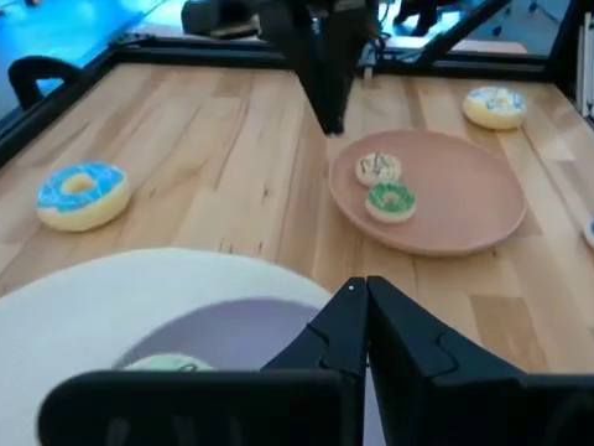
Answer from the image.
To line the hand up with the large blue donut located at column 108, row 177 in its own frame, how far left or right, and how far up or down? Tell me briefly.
Shift 22.8 cm to the left and 3.1 cm down.
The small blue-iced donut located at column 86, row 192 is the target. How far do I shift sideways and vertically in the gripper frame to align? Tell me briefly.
Shift 24.0 cm to the left and 4.1 cm down.
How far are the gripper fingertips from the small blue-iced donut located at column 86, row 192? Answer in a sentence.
From the fingertips, the distance to the small blue-iced donut located at column 86, row 192 comes to 35.7 cm.
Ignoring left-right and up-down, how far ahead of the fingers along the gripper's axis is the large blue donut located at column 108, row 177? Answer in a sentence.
To be level with the large blue donut located at column 108, row 177, the gripper must still advance 28.2 cm.
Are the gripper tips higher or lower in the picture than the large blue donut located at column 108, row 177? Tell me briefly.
In the picture, the gripper tips appear lower than the large blue donut located at column 108, row 177.
